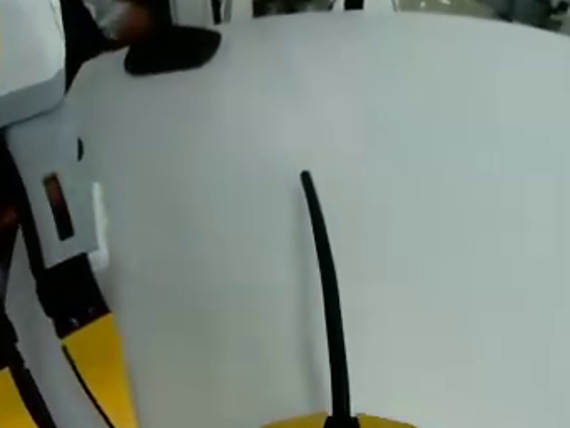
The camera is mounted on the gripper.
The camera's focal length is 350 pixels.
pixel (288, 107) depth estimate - 25.5 centimeters
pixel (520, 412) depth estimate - 11.4 centimeters
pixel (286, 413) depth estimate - 12.7 centimeters
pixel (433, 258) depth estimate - 16.9 centimeters
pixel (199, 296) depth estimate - 16.3 centimeters
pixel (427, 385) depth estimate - 12.9 centimeters
